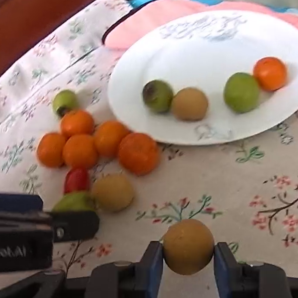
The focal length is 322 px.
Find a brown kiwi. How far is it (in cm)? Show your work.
Location: (188, 246)
Edges: (176, 223), (200, 270)
Apparent size = √((200 − 176)² + (270 − 223)²) = 53 px
Physical size ≈ 2.4 cm
Distance from the camera = focal length × physical size ÷ apparent size = 322 × 2.4 ÷ 53 = 14.6 cm
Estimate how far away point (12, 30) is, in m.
0.365
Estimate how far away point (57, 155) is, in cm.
26.4
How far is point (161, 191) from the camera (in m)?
0.236
